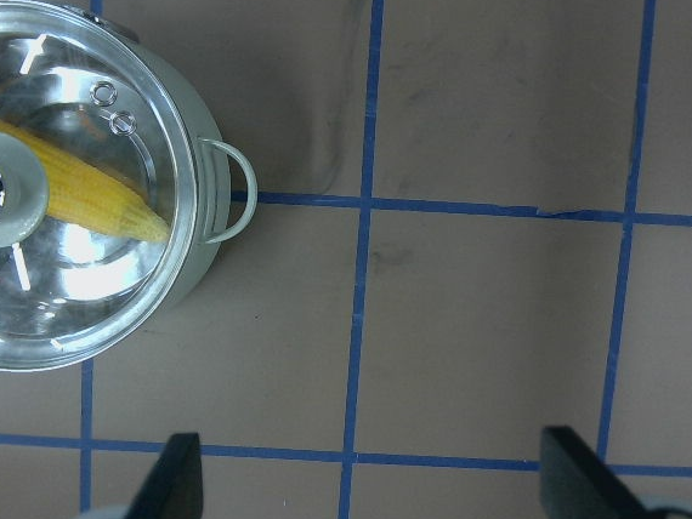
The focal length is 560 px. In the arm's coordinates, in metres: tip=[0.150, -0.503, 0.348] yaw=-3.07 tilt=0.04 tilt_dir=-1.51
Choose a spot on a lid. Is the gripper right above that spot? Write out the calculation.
Lid: at (63, 228)
Going straight down, the gripper lands at: (339, 279)
Gap right in the image ≈ -0.203 m
Gap up in the image ≈ 0.054 m
Image right, in the arm's axes = (cos(yaw), sin(yaw)) = (cos(-3.07), sin(-3.07)) = (-0.997, -0.072)
Image up, in the arm's axes = (-sin(yaw), cos(yaw)) = (0.072, -0.997)
Move = gap right × image right + gap up × image up = -0.203 × (-0.997, -0.072) + 0.054 × (0.072, -0.997) = (0.206, -0.039) m
Goal = tip + move = (0.150, -0.503) + (0.206, -0.039) = (0.356, -0.542) m
Distance to move = √(0.206² + (-0.039)²) = 0.210 m
Lined up (within 0.02 m)? 0.210 ≥ 0.02, so no
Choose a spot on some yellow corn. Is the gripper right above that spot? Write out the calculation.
Yellow corn: at (88, 198)
Going straight down, the gripper lands at: (339, 279)
Gap right in the image ≈ -0.184 m
Gap up in the image ≈ 0.075 m
Image right, in the arm's axes = (cos(yaw), sin(yaw)) = (cos(-3.07), sin(-3.07)) = (-0.997, -0.072)
Image up, in the arm's axes = (-sin(yaw), cos(yaw)) = (0.072, -0.997)
Move = gap right × image right + gap up × image up = -0.184 × (-0.997, -0.072) + 0.075 × (0.072, -0.997) = (0.189, -0.062) m
Goal = tip + move = (0.150, -0.503) + (0.189, -0.062) = (0.339, -0.565) m
Distance to move = √(0.189² + (-0.062)²) = 0.199 m
Lined up (within 0.02 m)? 0.199 ≥ 0.02, so no
